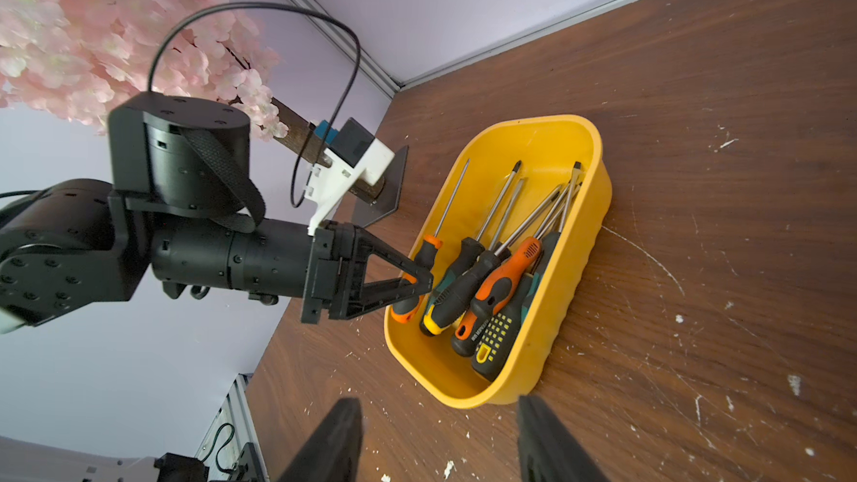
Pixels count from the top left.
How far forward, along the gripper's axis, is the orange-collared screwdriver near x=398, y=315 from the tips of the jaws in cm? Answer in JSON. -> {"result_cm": 20.1}
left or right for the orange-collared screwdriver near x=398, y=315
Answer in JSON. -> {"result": "left"}
